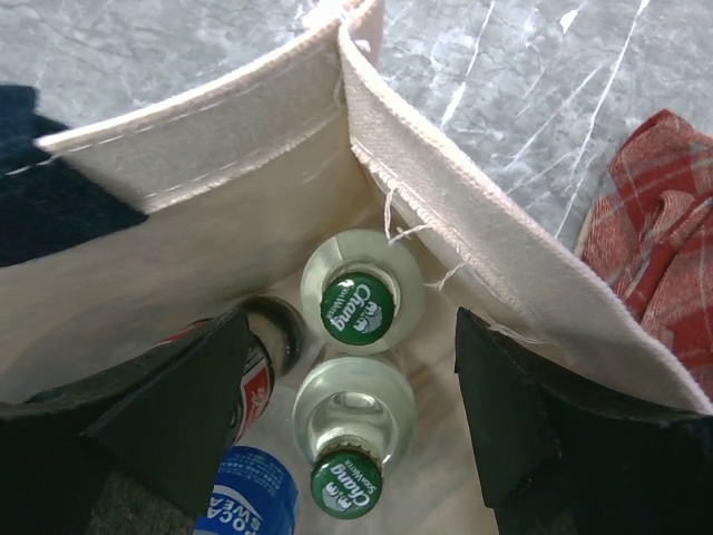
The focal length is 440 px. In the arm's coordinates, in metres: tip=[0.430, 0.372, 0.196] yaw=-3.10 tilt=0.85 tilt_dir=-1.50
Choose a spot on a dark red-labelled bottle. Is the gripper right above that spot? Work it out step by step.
Dark red-labelled bottle: at (263, 368)
Where the gripper would land: (351, 315)
Gap right in the image ≈ -0.046 m
Gap up in the image ≈ -0.034 m
Image right, in the arm's axes = (cos(yaw), sin(yaw)) = (cos(-3.10), sin(-3.10)) = (-0.999, -0.042)
Image up, in the arm's axes = (-sin(yaw), cos(yaw)) = (0.042, -0.999)
Move = gap right × image right + gap up × image up = -0.046 × (-0.999, -0.042) + (-0.034) × (0.042, -0.999) = (0.045, 0.036) m
Target = tip + move = (0.430, 0.372) + (0.045, 0.036) = (0.475, 0.408) m
Length of the move = √(0.045² + 0.036²) = 0.058 m
Lined up (within 0.02 m)? 0.058 ≥ 0.02, so no
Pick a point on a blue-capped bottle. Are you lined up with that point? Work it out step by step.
Blue-capped bottle: at (250, 502)
Where the gripper would land: (351, 315)
Gap right in the image ≈ -0.049 m
Gap up in the image ≈ -0.090 m
Image right, in the arm's axes = (cos(yaw), sin(yaw)) = (cos(-3.10), sin(-3.10)) = (-0.999, -0.042)
Image up, in the arm's axes = (-sin(yaw), cos(yaw)) = (0.042, -0.999)
Move = gap right × image right + gap up × image up = -0.049 × (-0.999, -0.042) + (-0.090) × (0.042, -0.999) = (0.045, 0.092) m
Target = tip + move = (0.430, 0.372) + (0.045, 0.092) = (0.475, 0.464) m
Length of the move = √(0.045² + 0.092²) = 0.102 m
Lined up (within 0.02 m)? 0.102 ≥ 0.02, so no
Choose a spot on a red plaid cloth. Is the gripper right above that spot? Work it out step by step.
Red plaid cloth: at (656, 223)
Where the gripper would land: (351, 315)
Gap right in the image ≈ 0.195 m
Gap up in the image ≈ 0.041 m
Image right, in the arm's axes = (cos(yaw), sin(yaw)) = (cos(-3.10), sin(-3.10)) = (-0.999, -0.042)
Image up, in the arm's axes = (-sin(yaw), cos(yaw)) = (0.042, -0.999)
Move = gap right × image right + gap up × image up = 0.195 × (-0.999, -0.042) + 0.041 × (0.042, -0.999) = (-0.193, -0.049) m
Target = tip + move = (0.430, 0.372) + (-0.193, -0.049) = (0.237, 0.323) m
Length of the move = √((-0.193)² + (-0.049)²) = 0.199 m
Lined up (within 0.02 m)? 0.199 ≥ 0.02, so no
